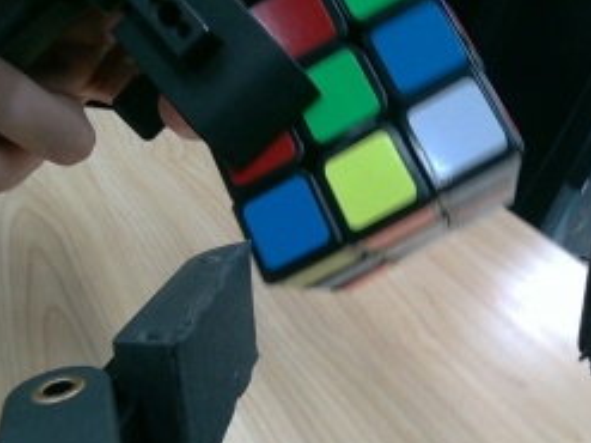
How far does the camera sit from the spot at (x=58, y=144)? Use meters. It's about 0.180 m away.
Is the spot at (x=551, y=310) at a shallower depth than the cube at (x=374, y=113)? No.
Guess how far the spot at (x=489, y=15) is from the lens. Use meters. Close to 1.298 m.
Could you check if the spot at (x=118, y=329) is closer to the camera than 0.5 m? Yes.
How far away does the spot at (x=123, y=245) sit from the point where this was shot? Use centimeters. 31.0 cm from the camera.
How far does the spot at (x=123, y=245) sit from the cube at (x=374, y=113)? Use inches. 9.4 in
